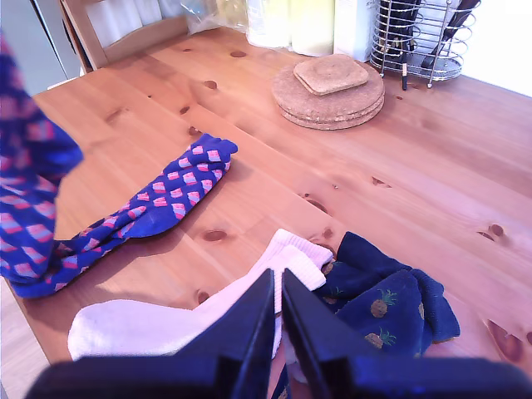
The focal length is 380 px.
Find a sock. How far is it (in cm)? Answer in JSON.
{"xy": [113, 327], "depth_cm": 28.0}
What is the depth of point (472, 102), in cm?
61.4
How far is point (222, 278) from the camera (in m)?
0.406
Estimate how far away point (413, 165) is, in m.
0.517
